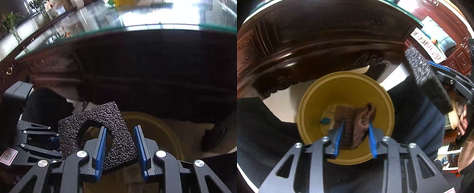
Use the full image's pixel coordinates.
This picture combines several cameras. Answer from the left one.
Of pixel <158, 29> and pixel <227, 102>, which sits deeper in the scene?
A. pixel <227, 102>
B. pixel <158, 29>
A
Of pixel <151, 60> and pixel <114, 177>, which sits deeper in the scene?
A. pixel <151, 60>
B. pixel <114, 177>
B
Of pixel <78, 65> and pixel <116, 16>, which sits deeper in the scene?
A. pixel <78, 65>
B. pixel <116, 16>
A
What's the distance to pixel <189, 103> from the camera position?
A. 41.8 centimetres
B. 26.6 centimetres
B
